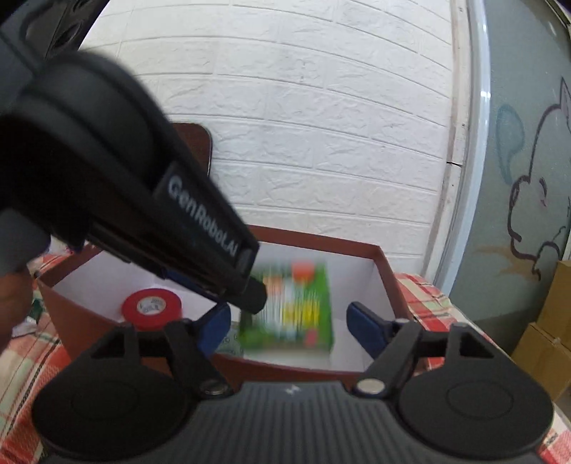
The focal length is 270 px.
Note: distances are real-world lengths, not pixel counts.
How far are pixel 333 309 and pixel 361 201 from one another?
25.2 centimetres

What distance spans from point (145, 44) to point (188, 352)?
50.7 centimetres

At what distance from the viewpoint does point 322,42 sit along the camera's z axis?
368 millimetres

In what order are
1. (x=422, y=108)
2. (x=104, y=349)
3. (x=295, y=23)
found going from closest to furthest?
(x=104, y=349), (x=295, y=23), (x=422, y=108)

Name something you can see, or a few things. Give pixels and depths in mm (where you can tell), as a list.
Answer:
- green packet [296, 303]
- red tape roll [152, 309]: 256 mm

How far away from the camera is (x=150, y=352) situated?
78mm

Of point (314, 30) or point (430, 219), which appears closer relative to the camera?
point (314, 30)

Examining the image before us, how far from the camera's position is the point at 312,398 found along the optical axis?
0.172 ft

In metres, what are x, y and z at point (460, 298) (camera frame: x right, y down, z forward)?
(0.456, 0.142, 0.608)

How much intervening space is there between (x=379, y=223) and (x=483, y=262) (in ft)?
1.19

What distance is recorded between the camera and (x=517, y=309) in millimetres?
717

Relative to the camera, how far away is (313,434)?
42 millimetres

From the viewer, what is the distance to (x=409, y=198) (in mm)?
502

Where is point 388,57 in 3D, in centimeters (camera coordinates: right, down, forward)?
(18.6, -36.7, 39.4)

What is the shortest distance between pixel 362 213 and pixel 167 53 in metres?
0.47

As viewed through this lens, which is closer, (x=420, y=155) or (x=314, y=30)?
(x=314, y=30)

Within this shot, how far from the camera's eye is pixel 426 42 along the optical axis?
38.8 cm

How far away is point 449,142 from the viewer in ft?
1.54
